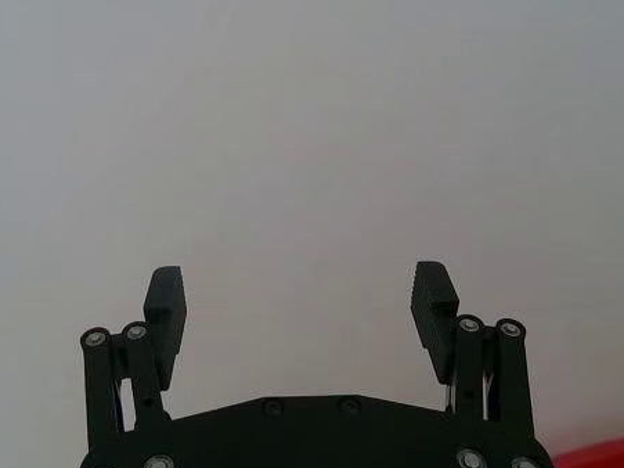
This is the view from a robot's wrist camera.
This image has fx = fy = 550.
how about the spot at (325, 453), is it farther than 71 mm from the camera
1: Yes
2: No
1
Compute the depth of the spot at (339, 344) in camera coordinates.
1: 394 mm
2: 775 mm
1
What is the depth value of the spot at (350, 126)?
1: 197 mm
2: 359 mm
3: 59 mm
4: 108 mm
2
